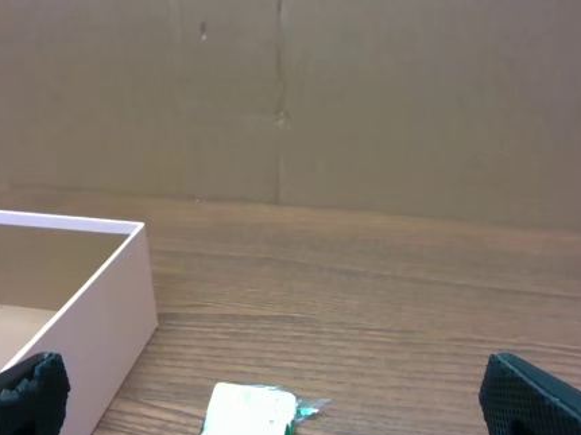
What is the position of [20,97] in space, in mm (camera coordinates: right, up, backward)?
(-400, 178, -626)

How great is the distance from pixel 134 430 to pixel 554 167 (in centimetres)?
56.6

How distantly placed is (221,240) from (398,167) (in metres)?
0.257

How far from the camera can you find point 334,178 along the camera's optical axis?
619 millimetres

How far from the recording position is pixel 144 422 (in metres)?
0.301

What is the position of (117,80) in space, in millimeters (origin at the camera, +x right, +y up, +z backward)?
(-240, 192, -597)

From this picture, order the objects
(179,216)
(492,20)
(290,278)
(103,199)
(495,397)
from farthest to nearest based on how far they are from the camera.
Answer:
(103,199), (179,216), (492,20), (290,278), (495,397)

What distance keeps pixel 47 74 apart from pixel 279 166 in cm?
35.7

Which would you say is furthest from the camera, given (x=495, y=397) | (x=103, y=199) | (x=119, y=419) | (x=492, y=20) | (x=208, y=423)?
(x=103, y=199)

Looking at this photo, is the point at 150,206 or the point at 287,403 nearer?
the point at 287,403

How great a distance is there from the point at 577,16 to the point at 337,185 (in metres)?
0.334

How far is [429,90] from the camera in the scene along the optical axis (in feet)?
1.817

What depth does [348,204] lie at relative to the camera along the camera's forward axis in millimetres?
632

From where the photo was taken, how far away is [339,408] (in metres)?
0.321

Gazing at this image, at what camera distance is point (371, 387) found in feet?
1.118

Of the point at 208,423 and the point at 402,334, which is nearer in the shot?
the point at 208,423

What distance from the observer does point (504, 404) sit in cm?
8.8

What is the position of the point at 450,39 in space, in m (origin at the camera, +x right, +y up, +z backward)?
(0.190, 0.211, -0.527)

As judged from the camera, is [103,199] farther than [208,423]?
Yes

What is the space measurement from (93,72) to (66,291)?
344 mm

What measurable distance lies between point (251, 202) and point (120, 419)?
0.391 meters

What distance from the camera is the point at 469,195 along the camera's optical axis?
1.982 ft

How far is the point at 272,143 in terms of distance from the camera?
0.608m
